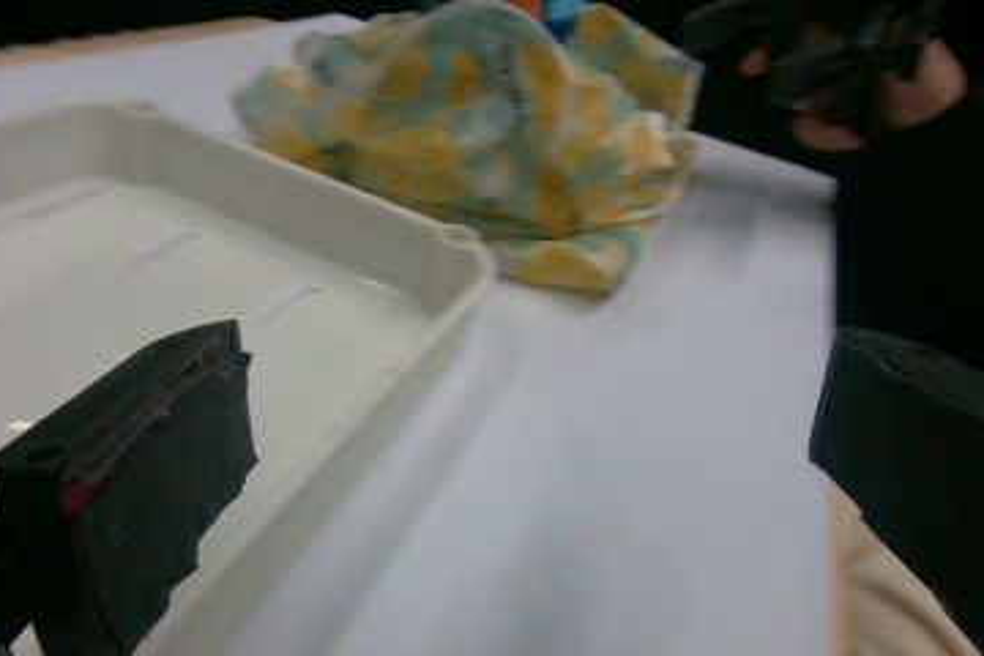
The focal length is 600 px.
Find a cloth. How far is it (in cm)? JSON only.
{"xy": [507, 129], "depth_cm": 23.6}
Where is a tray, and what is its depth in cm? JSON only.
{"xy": [102, 228], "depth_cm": 25.3}
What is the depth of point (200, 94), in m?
0.40
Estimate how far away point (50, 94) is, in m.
0.35
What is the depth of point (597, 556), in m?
0.18
